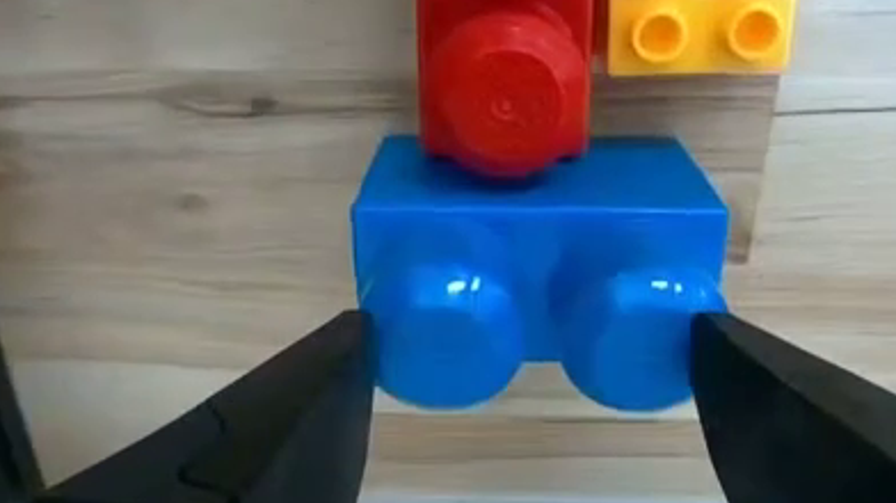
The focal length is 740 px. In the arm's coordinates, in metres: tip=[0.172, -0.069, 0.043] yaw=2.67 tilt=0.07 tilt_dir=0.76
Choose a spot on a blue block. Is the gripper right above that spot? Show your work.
Blue block: pixel (554, 268)
Going straight down, the gripper lands at: (541, 324)
Offset right in the image ~ 0.002 m
Offset up in the image ~ 0.007 m
Image right, in the arm's axes = (cos(yaw), sin(yaw)) = (cos(2.67), sin(2.67)) = (-0.891, 0.454)
Image up, in the arm's axes = (-sin(yaw), cos(yaw)) = (-0.454, -0.891)
Move = offset right * image right + offset up * image up = 0.002 * (-0.891, 0.454) + 0.007 * (-0.454, -0.891) = (-0.005, -0.005) m
Target = tip + move = (0.172, -0.069) + (-0.005, -0.005) = (0.167, -0.074) m
Distance to move = sqrt((-0.005)**2 + (-0.005)**2) = 0.007 m
Lined up (within 0.02 m)? 0.007 < 0.02, so yes
